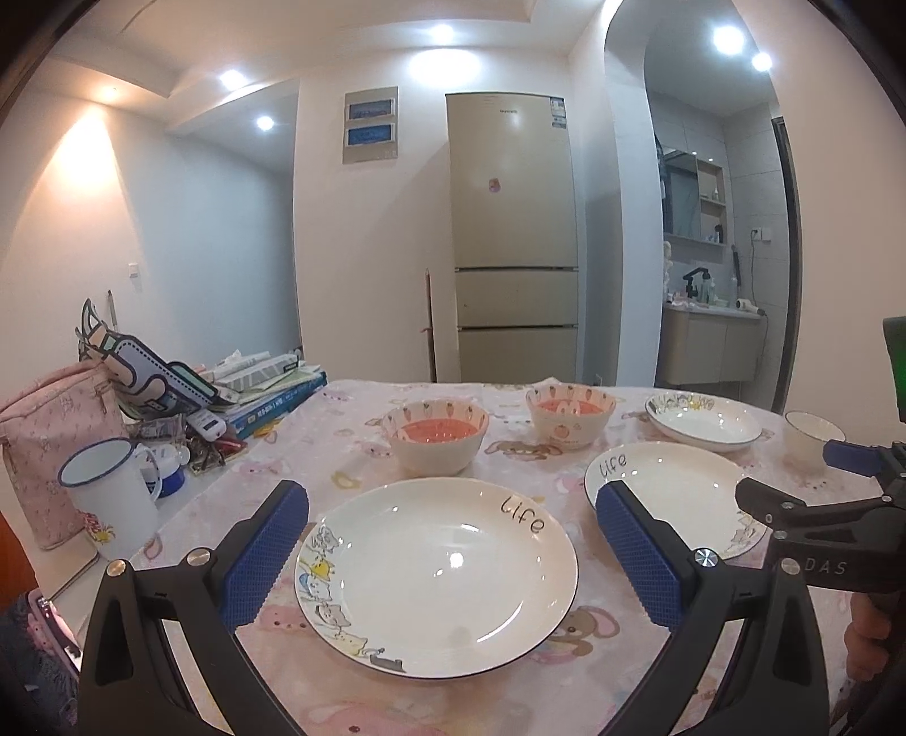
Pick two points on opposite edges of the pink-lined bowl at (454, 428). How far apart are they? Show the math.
True size ≈ 10.1 cm
Edge pixels: (388, 441), (485, 434)
Apparent size = sqrt((485 - 388)^2 + (441 - 434)^2) = 97 px
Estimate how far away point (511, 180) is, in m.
1.235
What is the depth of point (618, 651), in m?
0.156
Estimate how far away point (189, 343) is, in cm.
220.5
